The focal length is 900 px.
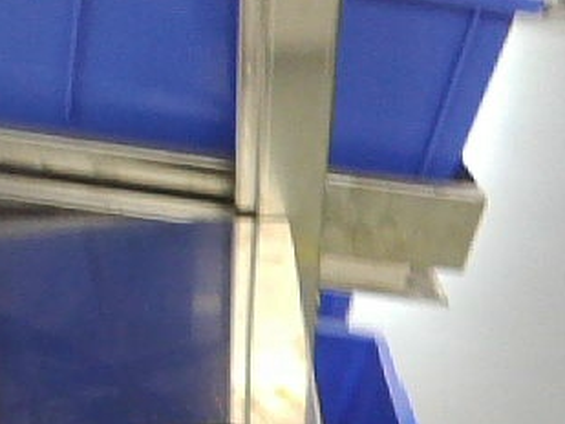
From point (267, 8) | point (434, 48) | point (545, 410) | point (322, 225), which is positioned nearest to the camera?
point (267, 8)

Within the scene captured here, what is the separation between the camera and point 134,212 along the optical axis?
0.655 meters

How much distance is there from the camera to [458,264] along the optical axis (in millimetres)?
723

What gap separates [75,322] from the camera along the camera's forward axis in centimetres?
51.3

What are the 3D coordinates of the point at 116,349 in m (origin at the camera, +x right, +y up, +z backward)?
(-0.092, -0.077, -0.491)

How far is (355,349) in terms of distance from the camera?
4.252 feet

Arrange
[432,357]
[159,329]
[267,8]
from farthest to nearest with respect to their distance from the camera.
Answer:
[432,357] → [267,8] → [159,329]

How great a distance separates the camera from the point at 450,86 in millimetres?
710

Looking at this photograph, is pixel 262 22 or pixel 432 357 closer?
pixel 262 22

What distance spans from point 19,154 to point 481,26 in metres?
0.353

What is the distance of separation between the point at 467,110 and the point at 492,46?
51 mm

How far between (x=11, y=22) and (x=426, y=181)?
1.117ft

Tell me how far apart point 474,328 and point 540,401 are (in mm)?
249

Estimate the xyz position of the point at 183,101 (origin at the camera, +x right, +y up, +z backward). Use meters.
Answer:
(-0.077, 0.086, -0.703)

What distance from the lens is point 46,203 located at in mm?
642

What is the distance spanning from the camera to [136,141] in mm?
680

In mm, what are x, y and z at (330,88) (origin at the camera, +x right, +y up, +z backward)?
(30, 80, -602)

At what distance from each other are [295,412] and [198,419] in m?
0.048

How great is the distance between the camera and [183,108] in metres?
0.706

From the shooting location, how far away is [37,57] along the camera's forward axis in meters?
0.681

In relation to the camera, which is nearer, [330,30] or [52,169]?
[330,30]

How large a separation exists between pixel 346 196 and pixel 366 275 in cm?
8.5

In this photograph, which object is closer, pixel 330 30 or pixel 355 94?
pixel 330 30
